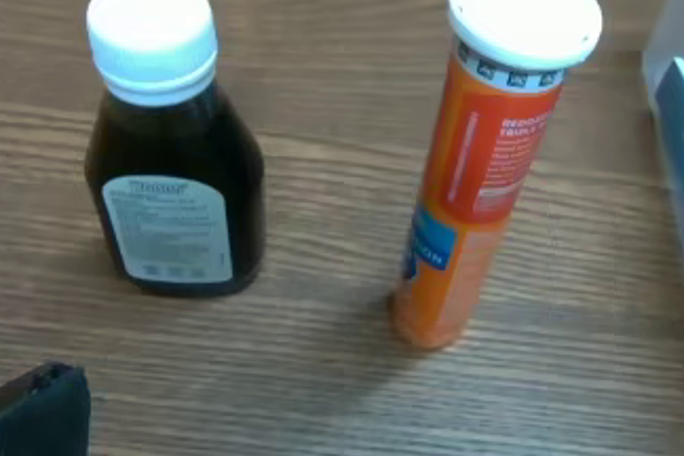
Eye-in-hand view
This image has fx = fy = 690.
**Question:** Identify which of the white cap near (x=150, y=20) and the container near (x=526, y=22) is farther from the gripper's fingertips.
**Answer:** white cap

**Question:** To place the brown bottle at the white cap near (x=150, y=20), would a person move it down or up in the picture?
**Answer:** up

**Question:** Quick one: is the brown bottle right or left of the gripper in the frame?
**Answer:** left

